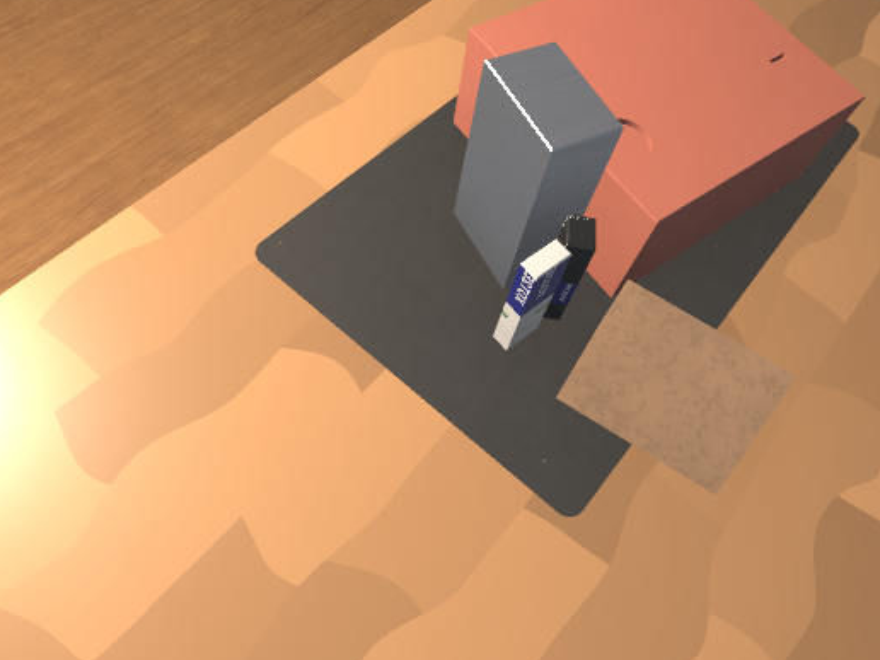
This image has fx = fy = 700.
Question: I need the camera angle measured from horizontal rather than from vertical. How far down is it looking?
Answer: 61 deg.

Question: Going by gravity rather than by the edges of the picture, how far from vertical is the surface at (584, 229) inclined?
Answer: 90 deg.

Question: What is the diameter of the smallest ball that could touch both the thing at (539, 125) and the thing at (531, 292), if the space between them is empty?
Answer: 0.019 metres.

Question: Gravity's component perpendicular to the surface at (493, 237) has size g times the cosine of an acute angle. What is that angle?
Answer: 90 deg.

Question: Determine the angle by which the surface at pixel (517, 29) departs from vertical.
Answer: 90 deg.

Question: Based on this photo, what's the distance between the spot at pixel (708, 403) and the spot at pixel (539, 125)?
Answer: 0.166 metres.

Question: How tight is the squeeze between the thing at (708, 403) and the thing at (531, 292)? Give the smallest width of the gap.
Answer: 0.029 metres.

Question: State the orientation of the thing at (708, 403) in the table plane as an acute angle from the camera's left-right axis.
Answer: 32 deg.

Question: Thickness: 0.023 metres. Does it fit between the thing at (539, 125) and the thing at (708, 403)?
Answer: Yep.

